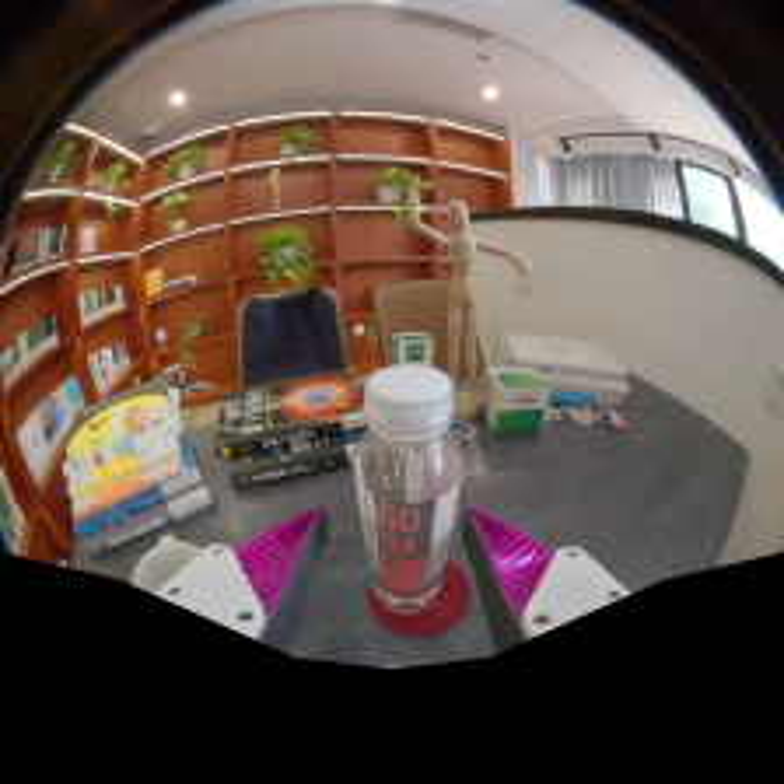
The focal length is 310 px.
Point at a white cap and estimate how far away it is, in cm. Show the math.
Pixel: (400, 400)
Edge pixels: (365, 402), (449, 402)
Apparent size = 449 - 365 = 84 px
True size ≈ 3.4 cm
Distance = focal length · true size / apparent size = 310 · 3.4 / 84 = 12.5 cm
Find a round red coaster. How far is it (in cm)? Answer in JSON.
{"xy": [453, 600], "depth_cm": 20.6}
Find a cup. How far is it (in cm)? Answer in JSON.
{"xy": [166, 565], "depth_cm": 14.3}
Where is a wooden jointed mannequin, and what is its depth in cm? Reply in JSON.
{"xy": [460, 246], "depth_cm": 37.2}
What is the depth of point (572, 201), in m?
2.532
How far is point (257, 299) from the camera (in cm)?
91.9
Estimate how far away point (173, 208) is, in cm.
155.3
